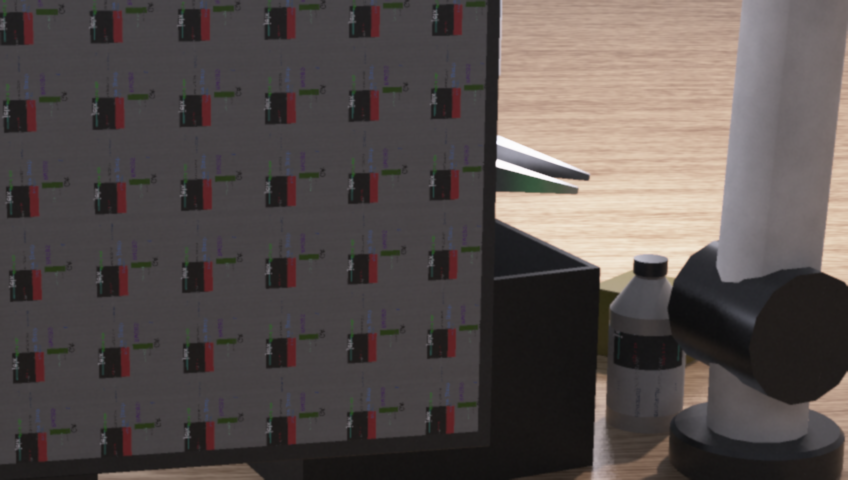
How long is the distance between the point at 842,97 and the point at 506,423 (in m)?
1.88

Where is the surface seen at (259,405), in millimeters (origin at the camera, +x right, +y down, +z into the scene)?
(-109, 110, 1351)

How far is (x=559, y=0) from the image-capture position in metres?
4.48

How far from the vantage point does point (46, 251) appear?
1.29 metres

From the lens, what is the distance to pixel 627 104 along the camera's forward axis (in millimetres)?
3278

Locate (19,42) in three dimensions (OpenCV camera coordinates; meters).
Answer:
(-0.249, -0.122, 1.255)

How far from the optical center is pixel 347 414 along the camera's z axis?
1367mm

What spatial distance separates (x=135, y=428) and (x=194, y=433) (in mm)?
39

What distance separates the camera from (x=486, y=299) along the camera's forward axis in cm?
137.1

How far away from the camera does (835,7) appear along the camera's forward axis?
157.0 centimetres

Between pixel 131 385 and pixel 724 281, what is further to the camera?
pixel 724 281

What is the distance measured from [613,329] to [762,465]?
0.676ft

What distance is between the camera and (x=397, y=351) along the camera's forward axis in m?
1.36

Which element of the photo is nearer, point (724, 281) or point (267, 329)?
point (267, 329)

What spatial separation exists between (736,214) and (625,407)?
0.764ft

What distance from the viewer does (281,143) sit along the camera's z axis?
1311mm

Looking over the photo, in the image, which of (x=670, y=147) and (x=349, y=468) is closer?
(x=349, y=468)

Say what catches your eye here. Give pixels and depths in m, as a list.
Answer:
- bottle (644, 353): 1.747 m
